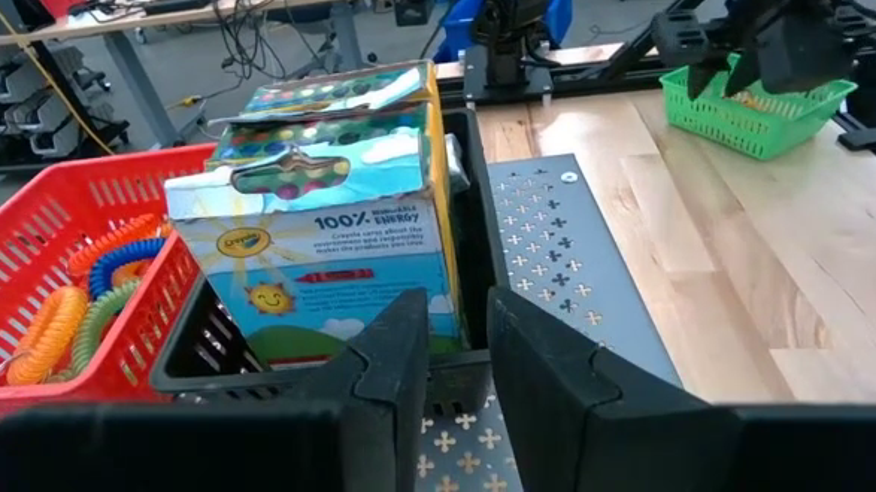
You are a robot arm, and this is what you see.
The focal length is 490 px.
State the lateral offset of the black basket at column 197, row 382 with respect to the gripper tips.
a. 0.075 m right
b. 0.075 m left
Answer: b
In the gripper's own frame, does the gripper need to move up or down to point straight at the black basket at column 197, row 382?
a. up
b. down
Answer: b
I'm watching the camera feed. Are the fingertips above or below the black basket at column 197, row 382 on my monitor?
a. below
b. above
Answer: b
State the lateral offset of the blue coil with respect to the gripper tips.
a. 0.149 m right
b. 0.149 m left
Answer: b
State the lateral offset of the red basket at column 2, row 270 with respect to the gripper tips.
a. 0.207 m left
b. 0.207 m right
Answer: a
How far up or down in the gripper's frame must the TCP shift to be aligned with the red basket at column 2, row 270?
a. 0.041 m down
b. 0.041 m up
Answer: a
